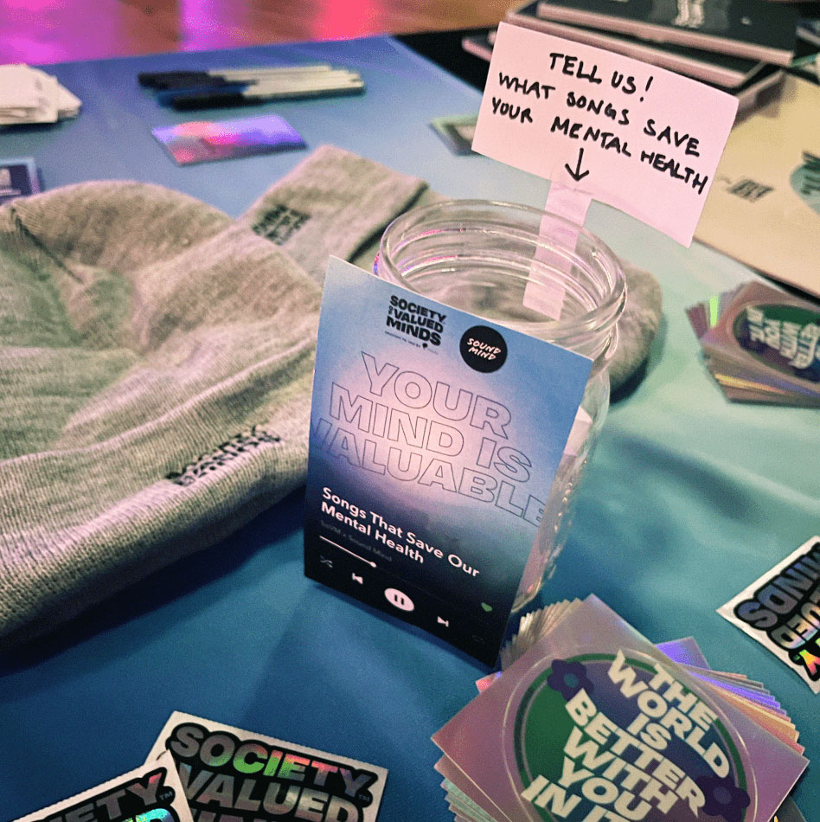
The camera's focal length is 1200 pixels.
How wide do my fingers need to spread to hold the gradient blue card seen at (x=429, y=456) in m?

0.082 m.

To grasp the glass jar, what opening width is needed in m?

0.081 m.

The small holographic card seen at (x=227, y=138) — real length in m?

0.084 m.

